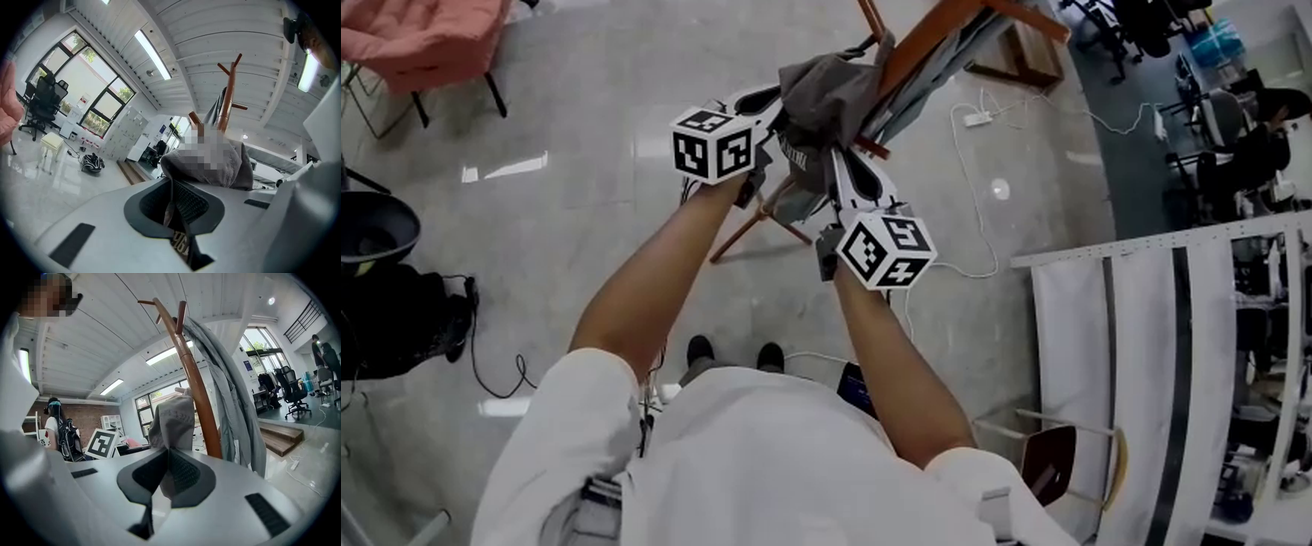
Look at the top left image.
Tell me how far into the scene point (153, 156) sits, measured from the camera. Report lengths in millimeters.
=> 4165
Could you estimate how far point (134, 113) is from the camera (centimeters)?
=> 252.2
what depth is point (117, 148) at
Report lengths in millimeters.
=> 2366
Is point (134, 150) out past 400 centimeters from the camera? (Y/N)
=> N.
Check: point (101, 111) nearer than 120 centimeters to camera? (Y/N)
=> N.
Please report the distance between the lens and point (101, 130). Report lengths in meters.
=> 2.375
